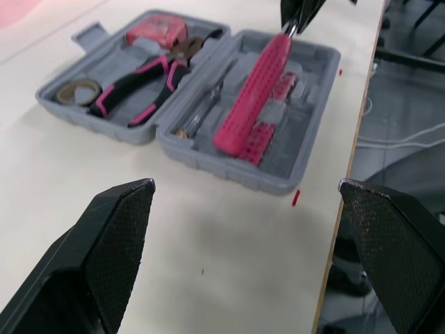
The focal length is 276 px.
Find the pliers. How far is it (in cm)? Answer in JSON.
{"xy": [139, 80], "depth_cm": 27.0}
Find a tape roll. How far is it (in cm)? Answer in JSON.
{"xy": [77, 91], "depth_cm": 26.5}
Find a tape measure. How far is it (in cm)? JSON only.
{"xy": [156, 27], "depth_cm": 32.5}
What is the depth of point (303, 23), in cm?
21.6
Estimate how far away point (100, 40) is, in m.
0.303
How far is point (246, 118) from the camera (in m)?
0.207
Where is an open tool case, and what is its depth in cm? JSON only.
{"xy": [208, 162], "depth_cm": 20.4}
